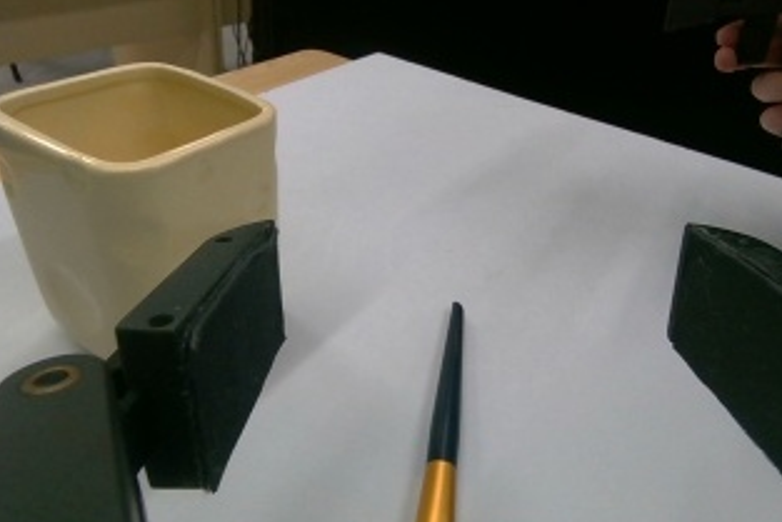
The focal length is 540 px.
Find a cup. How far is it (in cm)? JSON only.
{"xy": [133, 143], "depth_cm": 25.2}
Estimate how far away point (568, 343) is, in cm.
29.6
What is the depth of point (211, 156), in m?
0.194
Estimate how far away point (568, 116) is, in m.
0.575
